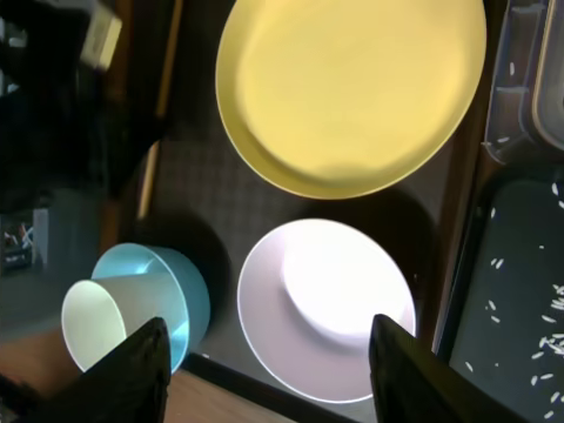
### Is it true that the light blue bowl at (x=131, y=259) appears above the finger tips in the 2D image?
Yes

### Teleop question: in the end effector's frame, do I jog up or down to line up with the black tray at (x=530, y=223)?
Down

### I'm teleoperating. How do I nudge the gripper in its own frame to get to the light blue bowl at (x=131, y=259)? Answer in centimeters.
11.8 centimeters to the left / 10.9 centimeters down / 21.6 centimeters forward

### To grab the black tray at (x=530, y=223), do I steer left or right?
Right

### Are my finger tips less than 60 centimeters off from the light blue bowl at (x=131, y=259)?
Yes

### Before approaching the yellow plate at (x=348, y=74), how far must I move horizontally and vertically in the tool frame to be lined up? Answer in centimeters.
5.9 centimeters to the right / 4.7 centimeters up

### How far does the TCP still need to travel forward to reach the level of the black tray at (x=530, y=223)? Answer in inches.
5.1 inches

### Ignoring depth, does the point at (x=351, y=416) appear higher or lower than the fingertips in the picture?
Lower

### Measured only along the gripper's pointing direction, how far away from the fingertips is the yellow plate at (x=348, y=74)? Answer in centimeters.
21.3 centimeters

